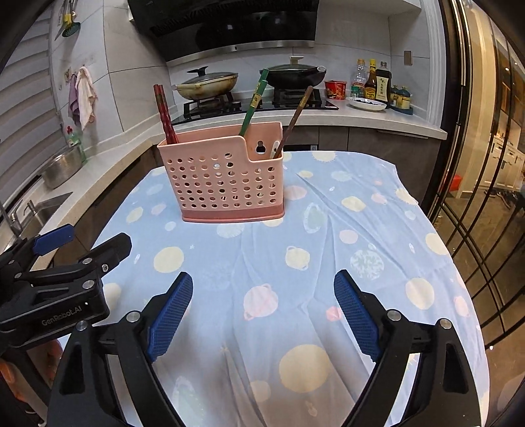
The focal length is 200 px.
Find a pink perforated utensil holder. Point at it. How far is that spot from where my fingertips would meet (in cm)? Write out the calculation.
Where the fingertips would meet: at (265, 277), depth ≈ 12.9 cm
Pink perforated utensil holder: at (225, 177), depth ≈ 28.7 cm
Forward = object depth − fingertip depth = 28.7 − 12.9 = 15.8 cm
Right of the fingertips ≈ -5.7 cm
Down from the fingertips ≈ -10.0 cm
Total distance = √(forward² + right² + down²) = √(15.8² + (-5.7)² + (-10.0)²) = 19.5 cm
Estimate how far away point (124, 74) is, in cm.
58.2
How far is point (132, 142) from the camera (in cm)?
69.1
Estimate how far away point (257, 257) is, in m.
0.281
